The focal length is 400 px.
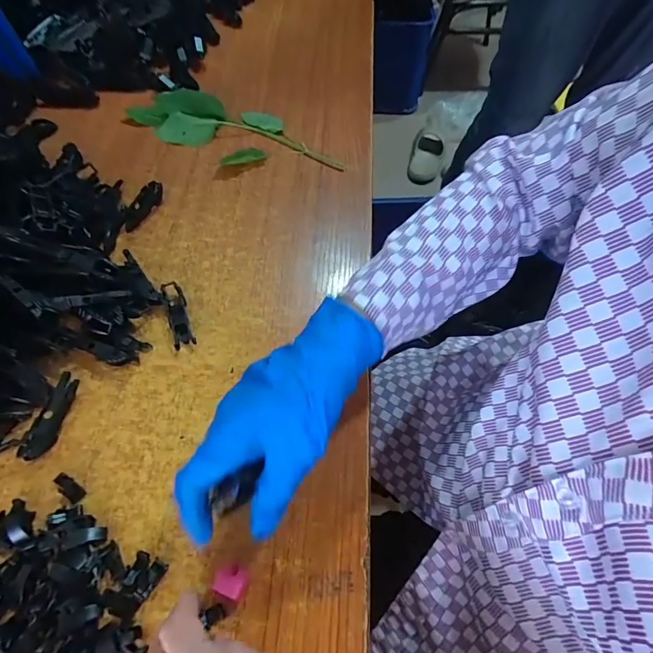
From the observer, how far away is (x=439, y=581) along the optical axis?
0.341 m

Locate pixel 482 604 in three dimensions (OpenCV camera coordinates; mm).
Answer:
(121, 216, 313)

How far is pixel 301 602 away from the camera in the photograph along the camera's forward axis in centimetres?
28.5

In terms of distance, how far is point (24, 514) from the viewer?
30.6 cm

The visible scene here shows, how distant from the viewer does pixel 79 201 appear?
1.446 ft

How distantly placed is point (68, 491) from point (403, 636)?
1.034 ft

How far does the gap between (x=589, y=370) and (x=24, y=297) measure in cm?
42.7

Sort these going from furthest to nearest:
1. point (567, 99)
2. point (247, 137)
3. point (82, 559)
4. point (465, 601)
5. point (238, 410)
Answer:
point (567, 99)
point (247, 137)
point (465, 601)
point (82, 559)
point (238, 410)

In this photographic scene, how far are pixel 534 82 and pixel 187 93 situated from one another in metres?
0.580

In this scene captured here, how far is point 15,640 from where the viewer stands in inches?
10.43

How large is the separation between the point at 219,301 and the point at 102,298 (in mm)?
107

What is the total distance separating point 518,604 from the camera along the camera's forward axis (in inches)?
10.40

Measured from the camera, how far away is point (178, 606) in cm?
24.2

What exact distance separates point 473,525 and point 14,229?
1.588 ft

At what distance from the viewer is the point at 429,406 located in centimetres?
40.7

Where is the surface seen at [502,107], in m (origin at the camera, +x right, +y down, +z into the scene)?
(0.328, -0.407, 0.749)

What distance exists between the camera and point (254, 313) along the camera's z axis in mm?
405

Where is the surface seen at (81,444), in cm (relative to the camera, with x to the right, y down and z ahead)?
(-20.6, 9.9, 33.9)

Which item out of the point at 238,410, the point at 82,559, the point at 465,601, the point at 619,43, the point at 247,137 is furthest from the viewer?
the point at 619,43

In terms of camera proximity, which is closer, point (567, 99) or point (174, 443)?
point (174, 443)

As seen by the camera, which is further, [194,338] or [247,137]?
[247,137]

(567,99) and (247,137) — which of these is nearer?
(247,137)

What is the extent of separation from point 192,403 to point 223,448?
12.8cm
